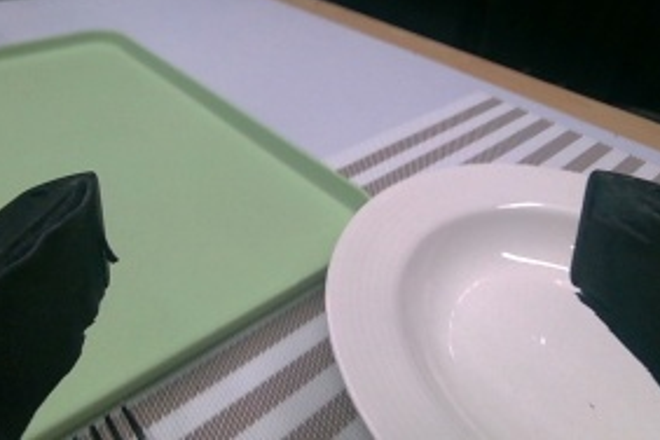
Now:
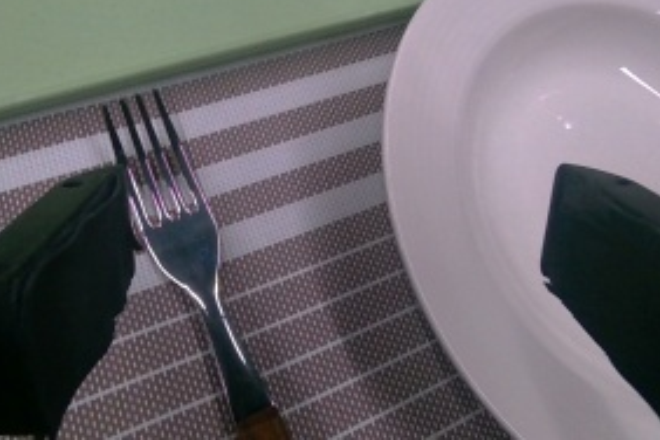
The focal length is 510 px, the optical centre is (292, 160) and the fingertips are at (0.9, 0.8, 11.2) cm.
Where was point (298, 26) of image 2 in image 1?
[239, 309]
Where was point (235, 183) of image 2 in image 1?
out of view
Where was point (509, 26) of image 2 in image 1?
[406, 250]
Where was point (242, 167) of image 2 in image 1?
out of view
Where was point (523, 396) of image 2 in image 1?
out of view
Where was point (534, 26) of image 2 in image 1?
[428, 247]
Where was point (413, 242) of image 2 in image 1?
out of view
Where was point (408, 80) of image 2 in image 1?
[343, 313]
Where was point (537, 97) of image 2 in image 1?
[456, 300]
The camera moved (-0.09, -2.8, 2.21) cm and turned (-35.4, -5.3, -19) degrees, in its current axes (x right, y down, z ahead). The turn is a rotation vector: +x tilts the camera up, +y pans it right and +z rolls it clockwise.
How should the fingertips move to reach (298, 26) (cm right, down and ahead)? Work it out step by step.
In image 1: (239, 309)
Lens distortion: small
Without the rotation = (239, 309) rotated by (35.4, 5.3, 19) degrees = (294, -29)
Disparity in y = -29 - 26 = -55 px
Pixels from centre = -29 - 160 = -189 px
Depth = (focal length × move down - pixels from centre × move ahead) / disparity = (510 × (-2.8) - (-189) × 2.21) / (-55) = (-1428 - (-417.69)) / (-55) = -1010.31 / (-55) = 18.4 cm
Right of the camera = (x - centre x) × depth / focal length = (298 - 292) × 18.4 / 510 = 0.2 cm
Down from the camera = (y - centre y) × depth / focal length = (26 - 160) × 18.4 / 510 = -4.8 cm
Offset = (right, down, depth) - fingertips = (0.2, -4.8, 18.4) - (0.9, 0.8, 11.2) = (-0.7, -5.6, 7.2) cm
Would closing now pinch that exact spot? no
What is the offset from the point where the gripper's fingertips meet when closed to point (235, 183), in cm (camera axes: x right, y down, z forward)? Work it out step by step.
In image 1: out of view, so can't triangulate
Depth by eye ≈ 17.8 cm
Right of the camera = (x - centre x) × depth / focal length = (235 - 292) × 17.8 / 510 = -2.0 cm
Down from the camera = (y - centre y) × depth / focal length = (183 - 160) × 17.8 / 510 = 0.8 cm
Offset = (right, down, depth) - fingertips = (-2.0, 0.8, 17.8) - (0.9, 0.8, 11.2) = (-2.9, 0.0, 6.6) cm
Would closing now pinch that exact spot? no
